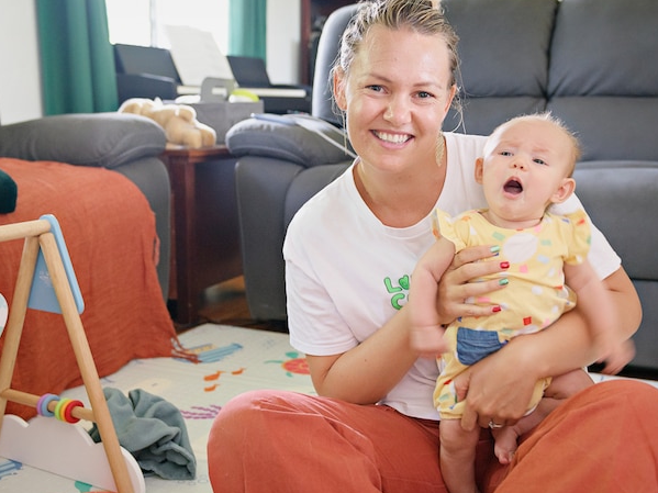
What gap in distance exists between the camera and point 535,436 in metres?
0.90

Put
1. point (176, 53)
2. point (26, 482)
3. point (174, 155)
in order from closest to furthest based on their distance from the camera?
point (26, 482) < point (174, 155) < point (176, 53)

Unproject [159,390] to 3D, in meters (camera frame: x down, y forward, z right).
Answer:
(0.35, 1.86, -0.41)

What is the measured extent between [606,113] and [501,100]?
34 centimetres

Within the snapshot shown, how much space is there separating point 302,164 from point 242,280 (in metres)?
1.02

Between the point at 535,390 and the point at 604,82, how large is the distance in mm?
1843

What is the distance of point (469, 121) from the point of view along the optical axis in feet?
8.58

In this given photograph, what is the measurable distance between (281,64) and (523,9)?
98.6 inches

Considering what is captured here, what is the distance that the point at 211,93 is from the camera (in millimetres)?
3111

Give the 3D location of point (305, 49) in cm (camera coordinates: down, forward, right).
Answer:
(-127, 505, -15)

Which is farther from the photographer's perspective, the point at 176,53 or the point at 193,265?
the point at 176,53

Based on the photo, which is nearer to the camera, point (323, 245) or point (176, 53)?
point (323, 245)

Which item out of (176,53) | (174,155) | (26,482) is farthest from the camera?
(176,53)

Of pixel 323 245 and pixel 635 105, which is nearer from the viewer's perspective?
pixel 323 245

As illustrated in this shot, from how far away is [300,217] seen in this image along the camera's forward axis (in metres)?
1.13

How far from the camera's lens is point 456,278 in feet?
3.18

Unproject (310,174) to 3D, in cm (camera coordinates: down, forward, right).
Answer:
(-21, 224, -5)

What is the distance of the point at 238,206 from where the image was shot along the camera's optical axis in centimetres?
234

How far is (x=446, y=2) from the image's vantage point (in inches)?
108

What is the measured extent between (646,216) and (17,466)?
1.50 m

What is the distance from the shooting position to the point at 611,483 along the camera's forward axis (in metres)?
0.78

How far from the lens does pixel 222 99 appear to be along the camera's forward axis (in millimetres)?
3176

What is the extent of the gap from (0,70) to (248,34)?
6.26 feet
